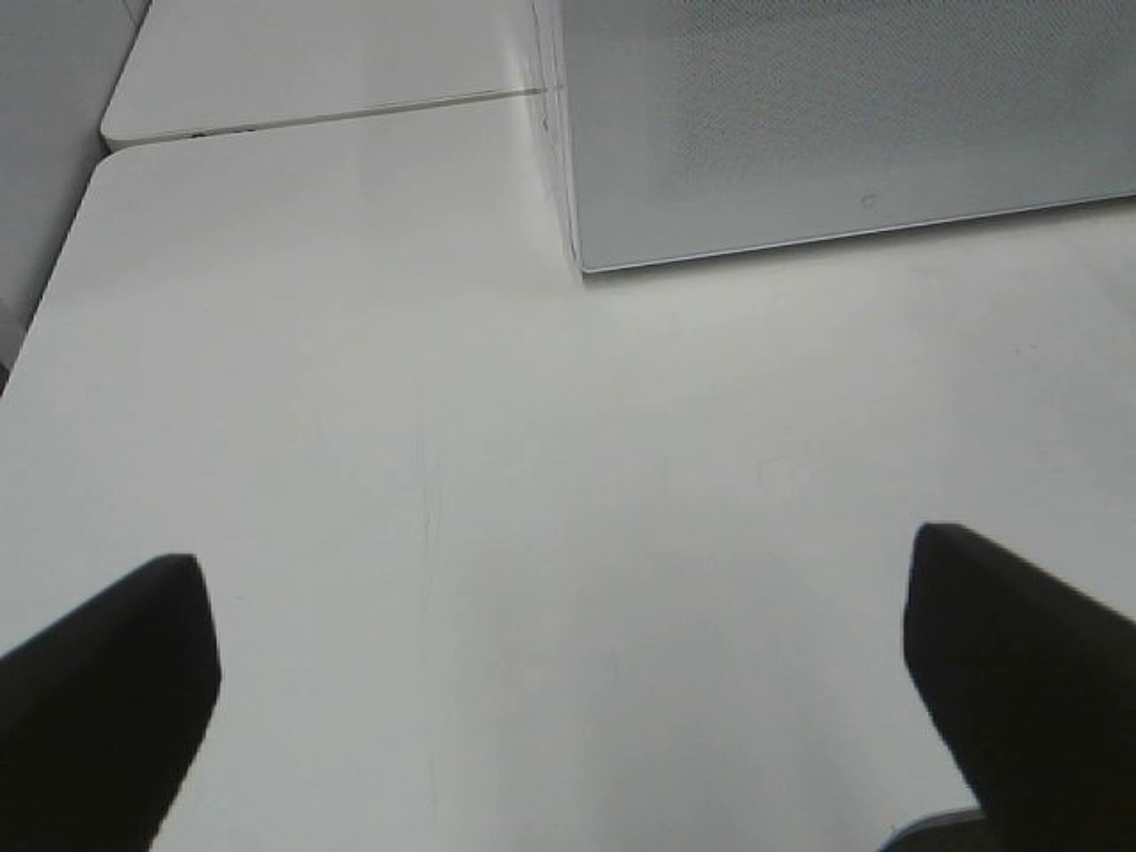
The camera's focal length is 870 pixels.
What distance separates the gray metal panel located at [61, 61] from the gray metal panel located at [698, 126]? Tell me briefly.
It's about 53.1 cm.
